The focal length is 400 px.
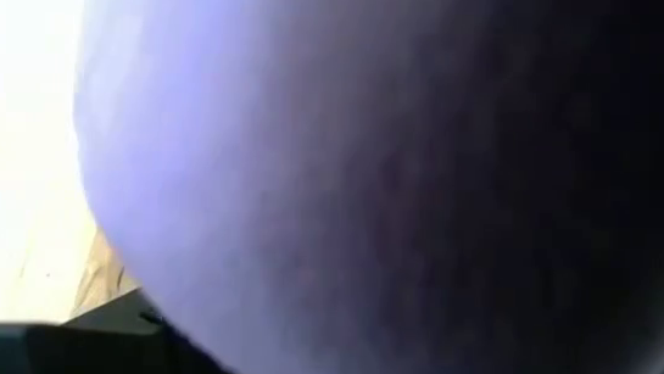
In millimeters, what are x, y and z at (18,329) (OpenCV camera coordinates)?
(-28, 13, 36)

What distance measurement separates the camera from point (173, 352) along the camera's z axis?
6.2cm

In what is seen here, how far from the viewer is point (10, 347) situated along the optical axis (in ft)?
0.119

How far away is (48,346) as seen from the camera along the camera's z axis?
3.9 cm

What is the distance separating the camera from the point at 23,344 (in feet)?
0.119

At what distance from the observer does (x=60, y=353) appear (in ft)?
0.132

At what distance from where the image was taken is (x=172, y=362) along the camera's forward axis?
0.203 ft

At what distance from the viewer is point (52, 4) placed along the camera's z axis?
198mm

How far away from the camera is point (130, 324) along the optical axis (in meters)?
0.058

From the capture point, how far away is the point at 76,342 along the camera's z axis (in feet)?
0.139
